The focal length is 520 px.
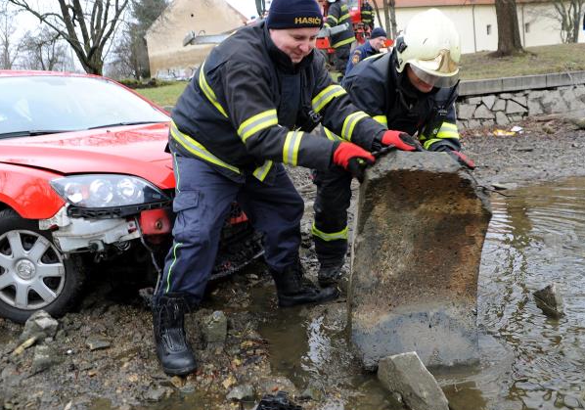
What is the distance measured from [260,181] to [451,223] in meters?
1.06

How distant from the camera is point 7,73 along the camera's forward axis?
150 inches

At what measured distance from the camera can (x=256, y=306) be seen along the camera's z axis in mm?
3183

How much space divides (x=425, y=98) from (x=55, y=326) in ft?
8.20

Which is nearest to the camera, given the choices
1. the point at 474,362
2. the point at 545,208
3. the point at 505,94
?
the point at 474,362

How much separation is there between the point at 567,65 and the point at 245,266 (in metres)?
9.58

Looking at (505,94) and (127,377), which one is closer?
(127,377)

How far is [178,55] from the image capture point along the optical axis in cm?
3849

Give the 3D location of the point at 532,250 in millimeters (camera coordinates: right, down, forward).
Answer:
(1727, 323, 3715)

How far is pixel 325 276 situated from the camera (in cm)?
349

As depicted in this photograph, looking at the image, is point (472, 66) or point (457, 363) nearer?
point (457, 363)

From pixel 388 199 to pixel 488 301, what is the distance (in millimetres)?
1058

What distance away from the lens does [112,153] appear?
2.85m

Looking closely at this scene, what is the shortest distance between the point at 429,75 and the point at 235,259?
5.16 ft

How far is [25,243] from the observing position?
9.64ft

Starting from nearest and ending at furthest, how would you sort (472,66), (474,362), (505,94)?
(474,362) < (505,94) < (472,66)

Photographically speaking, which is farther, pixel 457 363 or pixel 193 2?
pixel 193 2

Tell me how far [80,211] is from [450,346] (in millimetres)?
1927

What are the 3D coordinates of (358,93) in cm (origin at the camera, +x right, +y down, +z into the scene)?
(41, -69, 320)

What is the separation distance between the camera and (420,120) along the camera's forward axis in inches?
131

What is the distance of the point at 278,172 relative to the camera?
306 centimetres

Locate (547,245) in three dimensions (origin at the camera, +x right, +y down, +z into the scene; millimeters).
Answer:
(1862, 293, 3773)

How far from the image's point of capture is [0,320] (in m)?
3.09
